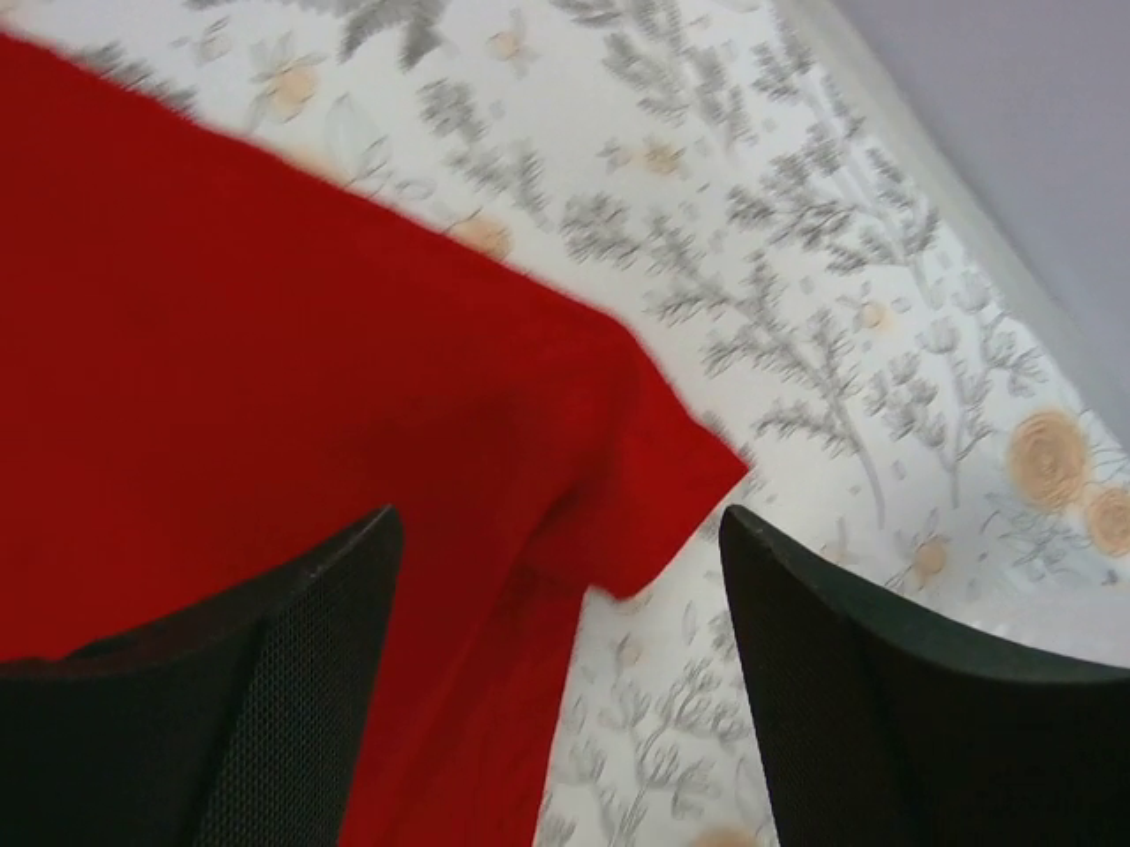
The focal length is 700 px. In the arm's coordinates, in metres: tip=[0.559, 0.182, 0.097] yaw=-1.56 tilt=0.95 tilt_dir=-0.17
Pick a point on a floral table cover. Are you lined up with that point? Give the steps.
Floral table cover: at (661, 157)
Where the gripper would land if lowered straight down: (513, 506)
Offset right in the image ~ 0.051 m
Offset up in the image ~ 0.118 m
Image right, in the arm's axes = (cos(yaw), sin(yaw)) = (cos(-1.56), sin(-1.56)) = (0.011, -1.000)
Image up, in the arm's axes = (-sin(yaw), cos(yaw)) = (1.000, 0.011)
Move = offset right * image right + offset up * image up = 0.051 * (0.011, -1.000) + 0.118 * (1.000, 0.011) = (0.119, -0.050) m
New position = tip + move = (0.559, 0.182) + (0.119, -0.050) = (0.678, 0.132) m
Distance to move = sqrt(0.119**2 + (-0.050)**2) = 0.129 m
Lined up (within 0.02 m)? 0.129 >= 0.02, so no
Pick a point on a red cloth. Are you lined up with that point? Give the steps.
Red cloth: at (249, 360)
Where the gripper would land if lowered straight down: (513, 506)
Offset right in the image ~ -0.078 m
Offset up in the image ~ 0.044 m
Image right, in the arm's axes = (cos(yaw), sin(yaw)) = (cos(-1.56), sin(-1.56)) = (0.011, -1.000)
Image up, in the arm's axes = (-sin(yaw), cos(yaw)) = (1.000, 0.011)
Move = offset right * image right + offset up * image up = -0.078 * (0.011, -1.000) + 0.044 * (1.000, 0.011) = (0.043, 0.078) m
New position = tip + move = (0.559, 0.182) + (0.043, 0.078) = (0.602, 0.260) m
Distance to move = sqrt(0.043**2 + 0.078**2) = 0.089 m
Lined up (within 0.02 m)? 0.089 >= 0.02, so no
